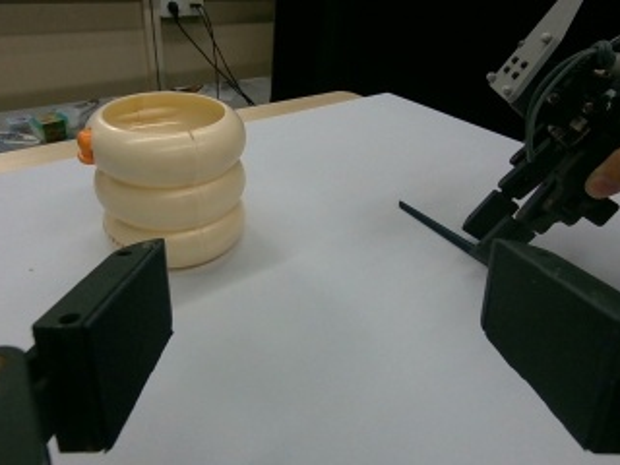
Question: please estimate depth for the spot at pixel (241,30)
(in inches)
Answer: The camera is 70.0 inches from the spot at pixel (241,30).

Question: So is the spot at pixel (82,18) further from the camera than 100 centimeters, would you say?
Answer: yes

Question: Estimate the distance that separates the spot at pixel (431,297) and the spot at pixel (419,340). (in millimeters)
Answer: It comes to 43 millimeters.

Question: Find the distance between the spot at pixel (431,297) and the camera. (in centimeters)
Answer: Its depth is about 29.6 centimeters.

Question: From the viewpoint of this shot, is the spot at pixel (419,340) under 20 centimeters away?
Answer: no

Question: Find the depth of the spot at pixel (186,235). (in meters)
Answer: About 0.274 meters from the camera.

